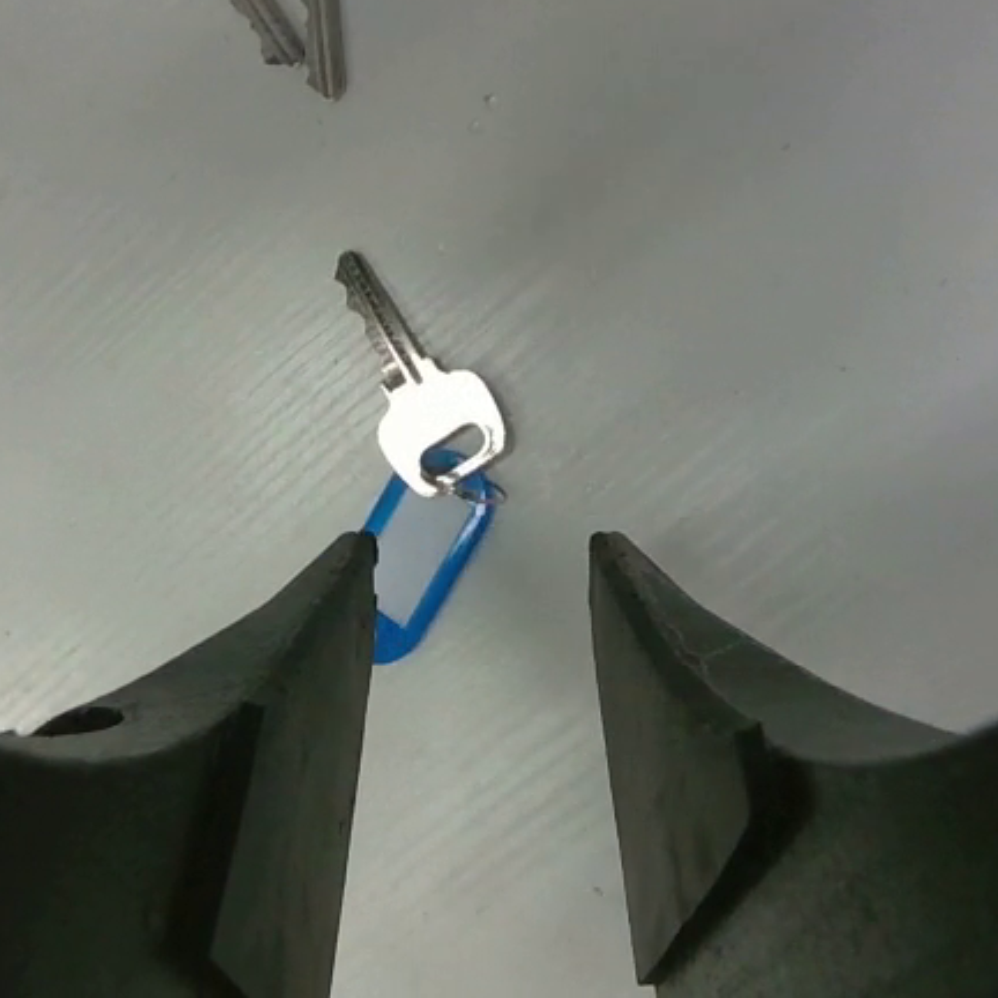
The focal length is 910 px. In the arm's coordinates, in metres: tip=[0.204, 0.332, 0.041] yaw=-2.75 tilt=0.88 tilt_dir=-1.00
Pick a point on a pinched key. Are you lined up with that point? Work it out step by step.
Pinched key: at (435, 403)
Spot straight below the gripper: (516, 526)
Error right in the image: about -0.016 m
Error up in the image: about 0.024 m
Image right, in the arm's axes = (cos(yaw), sin(yaw)) = (cos(-2.75), sin(-2.75)) = (-0.924, -0.382)
Image up, in the arm's axes = (-sin(yaw), cos(yaw)) = (0.382, -0.924)
Move = error right * image right + error up * image up = -0.016 * (-0.924, -0.382) + 0.024 * (0.382, -0.924) = (0.024, -0.016) m
Target = tip + move = (0.204, 0.332) + (0.024, -0.016) = (0.228, 0.316) m
Distance to move = sqrt(0.024^2 + (-0.016)^2) = 0.029 m
Lined up (within 0.02 m)? 0.029 >= 0.02, so no
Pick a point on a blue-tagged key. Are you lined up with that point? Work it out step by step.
Blue-tagged key: at (430, 537)
Spot straight below the gripper: (516, 526)
Error right in the image: about -0.018 m
Error up in the image: about -0.004 m
Image right, in the arm's axes = (cos(yaw), sin(yaw)) = (cos(-2.75), sin(-2.75)) = (-0.924, -0.382)
Image up, in the arm's axes = (-sin(yaw), cos(yaw)) = (0.382, -0.924)
Move = error right * image right + error up * image up = -0.018 * (-0.924, -0.382) + (-0.004) * (0.382, -0.924) = (0.015, 0.011) m
Target = tip + move = (0.204, 0.332) + (0.015, 0.011) = (0.219, 0.343) m
Distance to move = sqrt(0.015^2 + 0.011^2) = 0.019 m
Lined up (within 0.02 m)? 0.019 < 0.02, so yes
